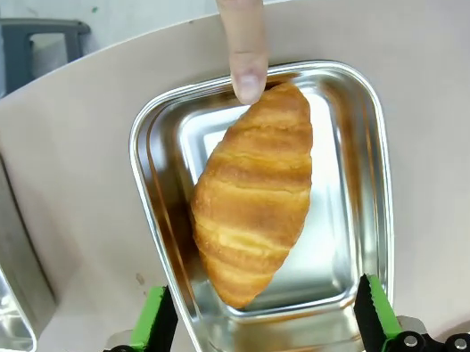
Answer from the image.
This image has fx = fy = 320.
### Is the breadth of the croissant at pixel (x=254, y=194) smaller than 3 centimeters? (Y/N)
N

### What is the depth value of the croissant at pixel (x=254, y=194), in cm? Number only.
17.3

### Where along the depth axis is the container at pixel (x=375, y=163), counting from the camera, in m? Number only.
0.162

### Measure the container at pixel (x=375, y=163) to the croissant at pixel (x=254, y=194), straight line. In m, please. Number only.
0.068

